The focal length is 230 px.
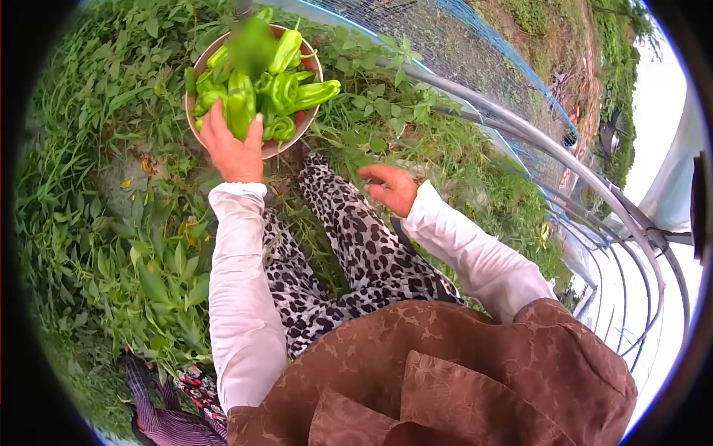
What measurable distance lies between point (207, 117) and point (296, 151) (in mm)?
593

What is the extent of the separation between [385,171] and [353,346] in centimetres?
26.7

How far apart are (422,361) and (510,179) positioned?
183.4 centimetres

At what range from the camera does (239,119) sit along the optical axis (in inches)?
11.35

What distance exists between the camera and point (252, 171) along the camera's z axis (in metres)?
0.277

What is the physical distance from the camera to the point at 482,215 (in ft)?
4.227

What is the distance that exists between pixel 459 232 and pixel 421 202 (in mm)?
74

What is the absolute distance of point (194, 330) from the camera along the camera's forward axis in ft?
0.866

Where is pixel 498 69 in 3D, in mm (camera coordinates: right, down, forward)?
(1098, -1126, 1344)

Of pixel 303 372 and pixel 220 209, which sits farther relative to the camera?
pixel 220 209

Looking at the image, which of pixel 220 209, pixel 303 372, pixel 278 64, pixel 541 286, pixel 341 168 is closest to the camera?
pixel 303 372

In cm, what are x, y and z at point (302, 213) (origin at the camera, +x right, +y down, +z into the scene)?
(-17.6, 1.4, 66.0)

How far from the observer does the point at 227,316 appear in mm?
212

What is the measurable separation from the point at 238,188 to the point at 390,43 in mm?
467

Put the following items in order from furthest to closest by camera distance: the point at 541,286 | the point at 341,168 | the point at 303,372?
1. the point at 341,168
2. the point at 541,286
3. the point at 303,372

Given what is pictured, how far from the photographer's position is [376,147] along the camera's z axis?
2.061 ft

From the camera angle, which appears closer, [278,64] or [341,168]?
[278,64]

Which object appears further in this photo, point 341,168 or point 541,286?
point 341,168

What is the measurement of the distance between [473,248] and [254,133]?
1.165 feet

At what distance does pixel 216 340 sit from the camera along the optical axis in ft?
0.645

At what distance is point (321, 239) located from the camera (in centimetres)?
70.8

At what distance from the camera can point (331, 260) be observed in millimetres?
745

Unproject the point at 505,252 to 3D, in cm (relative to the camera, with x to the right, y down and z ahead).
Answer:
(21.8, 6.7, 29.5)
